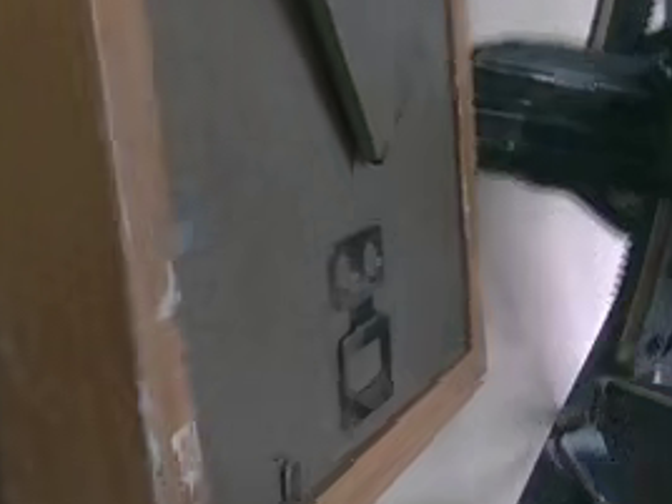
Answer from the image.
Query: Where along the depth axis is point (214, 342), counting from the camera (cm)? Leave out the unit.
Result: 10.2
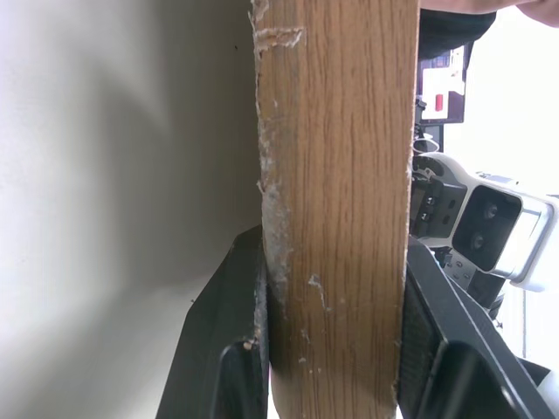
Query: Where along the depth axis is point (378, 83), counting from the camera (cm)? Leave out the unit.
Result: 5.8
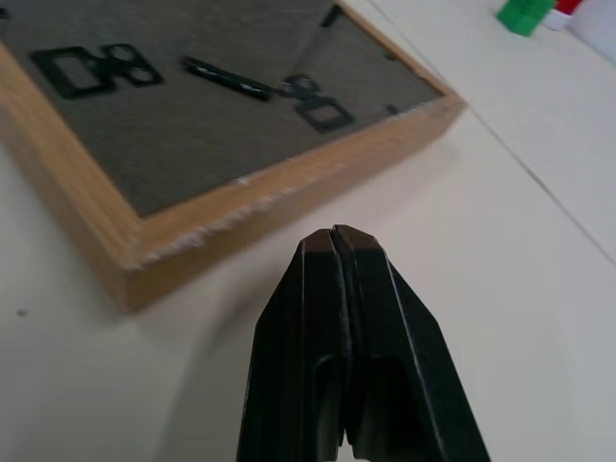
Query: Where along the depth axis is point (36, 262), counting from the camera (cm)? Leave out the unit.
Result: 9.6
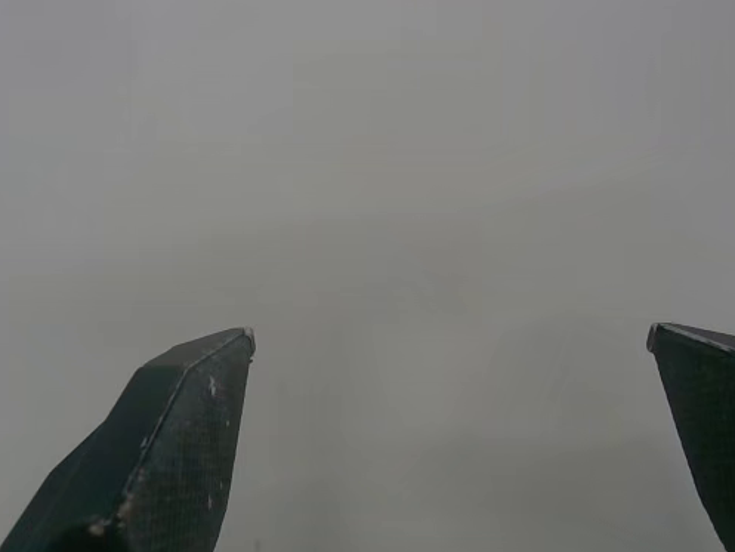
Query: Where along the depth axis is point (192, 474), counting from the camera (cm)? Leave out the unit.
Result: 7.1
